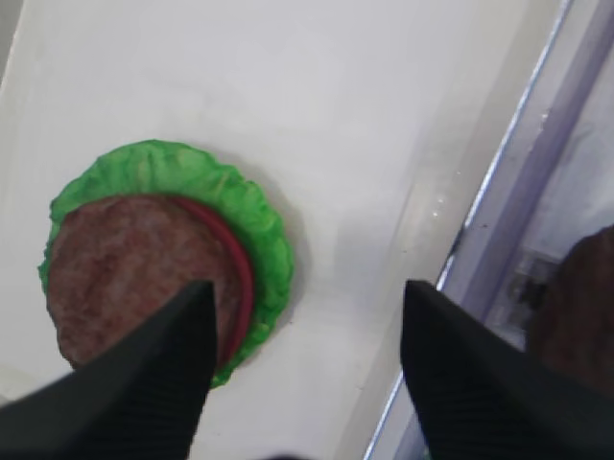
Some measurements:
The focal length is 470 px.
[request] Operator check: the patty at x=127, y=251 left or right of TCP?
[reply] left
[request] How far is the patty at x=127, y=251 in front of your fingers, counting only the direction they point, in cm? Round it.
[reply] approx. 7 cm
